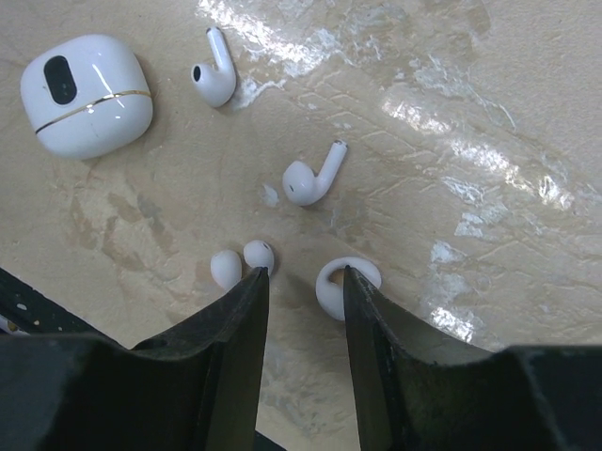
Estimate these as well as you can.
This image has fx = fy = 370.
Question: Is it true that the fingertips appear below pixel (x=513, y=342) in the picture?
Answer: no

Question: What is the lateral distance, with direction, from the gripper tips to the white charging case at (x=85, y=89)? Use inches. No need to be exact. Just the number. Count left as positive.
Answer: +3

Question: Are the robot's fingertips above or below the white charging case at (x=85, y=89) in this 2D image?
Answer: below

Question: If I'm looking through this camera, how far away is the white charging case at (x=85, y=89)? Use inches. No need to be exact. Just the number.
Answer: 6

